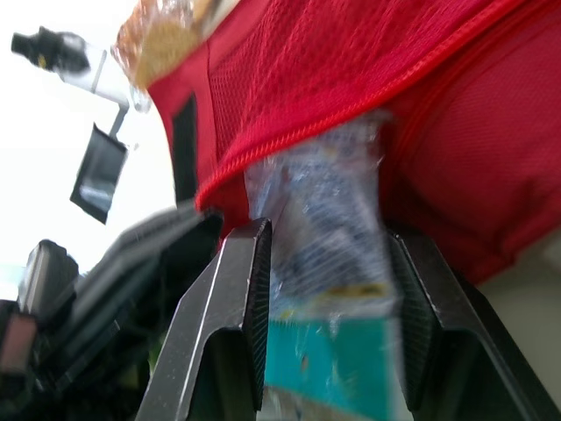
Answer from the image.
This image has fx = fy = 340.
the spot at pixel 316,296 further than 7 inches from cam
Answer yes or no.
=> no
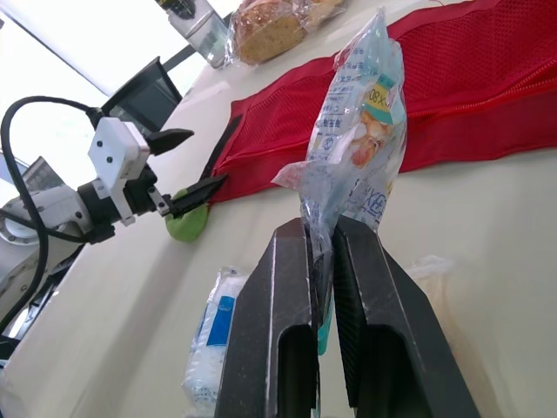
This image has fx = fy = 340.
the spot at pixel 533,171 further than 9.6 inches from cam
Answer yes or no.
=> no
